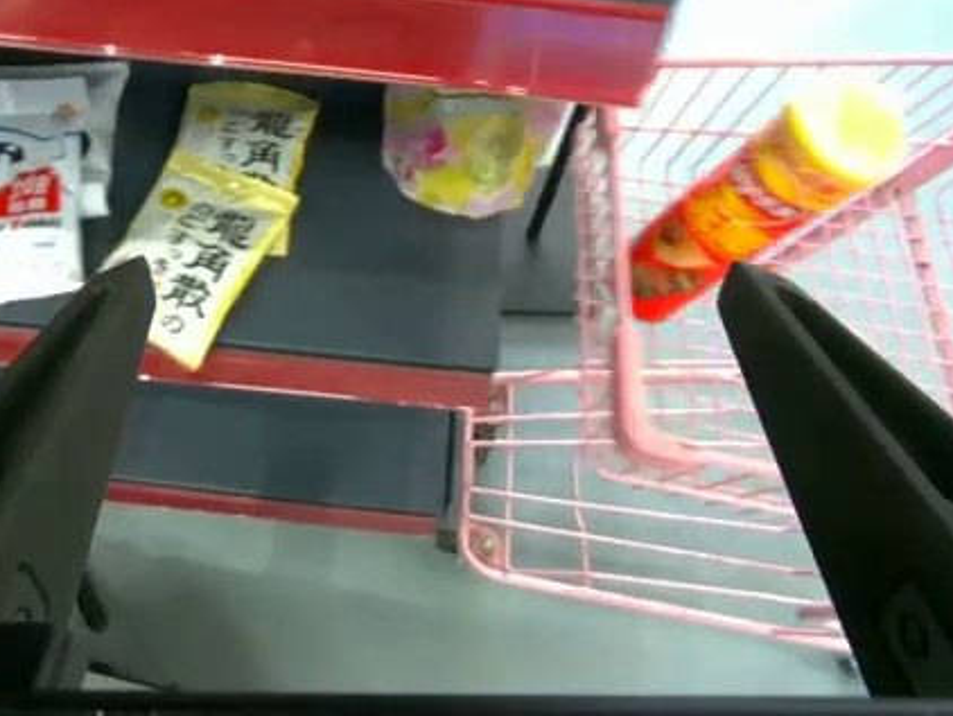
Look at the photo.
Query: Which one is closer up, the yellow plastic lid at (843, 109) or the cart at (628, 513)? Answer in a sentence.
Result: The yellow plastic lid is closest.
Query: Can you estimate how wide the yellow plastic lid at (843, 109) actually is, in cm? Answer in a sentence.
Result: I'd say 6.6 cm.
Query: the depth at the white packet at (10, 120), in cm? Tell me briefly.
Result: Around 68.0 cm.
